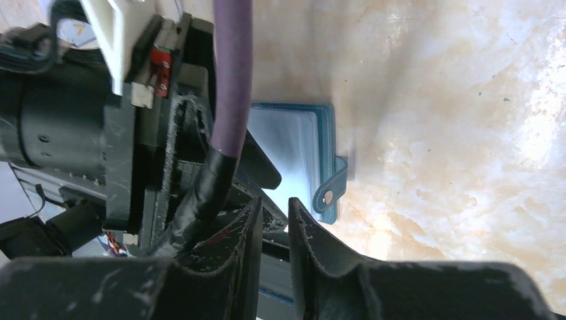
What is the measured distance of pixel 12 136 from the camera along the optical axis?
11.5 cm

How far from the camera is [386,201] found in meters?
0.21

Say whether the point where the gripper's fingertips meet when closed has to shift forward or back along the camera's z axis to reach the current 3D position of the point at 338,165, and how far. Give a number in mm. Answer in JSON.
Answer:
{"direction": "forward", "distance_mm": 70}

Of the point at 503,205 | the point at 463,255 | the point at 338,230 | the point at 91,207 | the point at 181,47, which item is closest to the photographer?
the point at 181,47

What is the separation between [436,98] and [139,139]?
6.36 inches

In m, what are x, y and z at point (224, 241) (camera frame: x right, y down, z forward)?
(-0.018, 0.024, 0.087)

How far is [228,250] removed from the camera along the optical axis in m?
0.08

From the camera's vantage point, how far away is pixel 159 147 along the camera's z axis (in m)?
0.12

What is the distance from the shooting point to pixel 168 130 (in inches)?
4.46

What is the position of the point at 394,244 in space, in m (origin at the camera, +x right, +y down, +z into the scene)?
(0.088, 0.066, 0.229)

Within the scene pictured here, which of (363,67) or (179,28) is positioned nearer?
(179,28)

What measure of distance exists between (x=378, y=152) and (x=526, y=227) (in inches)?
3.92

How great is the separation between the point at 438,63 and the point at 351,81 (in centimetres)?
5.2

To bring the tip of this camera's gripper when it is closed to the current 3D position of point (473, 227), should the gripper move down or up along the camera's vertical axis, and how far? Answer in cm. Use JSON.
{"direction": "down", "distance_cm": 2.4}

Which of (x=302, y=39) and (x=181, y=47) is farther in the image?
(x=302, y=39)

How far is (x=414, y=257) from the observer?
0.23 meters

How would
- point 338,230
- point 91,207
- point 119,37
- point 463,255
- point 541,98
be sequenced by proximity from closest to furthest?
point 119,37 → point 541,98 → point 463,255 → point 338,230 → point 91,207

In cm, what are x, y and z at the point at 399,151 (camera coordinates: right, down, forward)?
(7.9, -0.7, 19.5)

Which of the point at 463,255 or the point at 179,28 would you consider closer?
the point at 179,28

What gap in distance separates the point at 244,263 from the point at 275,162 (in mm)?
170

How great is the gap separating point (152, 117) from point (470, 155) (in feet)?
0.58

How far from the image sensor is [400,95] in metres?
0.18

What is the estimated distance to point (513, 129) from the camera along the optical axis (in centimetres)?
15.8

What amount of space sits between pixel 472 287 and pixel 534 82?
166 millimetres

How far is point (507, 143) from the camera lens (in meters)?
0.16

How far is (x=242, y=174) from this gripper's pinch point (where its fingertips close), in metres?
0.02

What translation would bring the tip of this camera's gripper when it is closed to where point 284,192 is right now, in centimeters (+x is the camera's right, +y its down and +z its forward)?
(0.5, 0.6, 9.9)
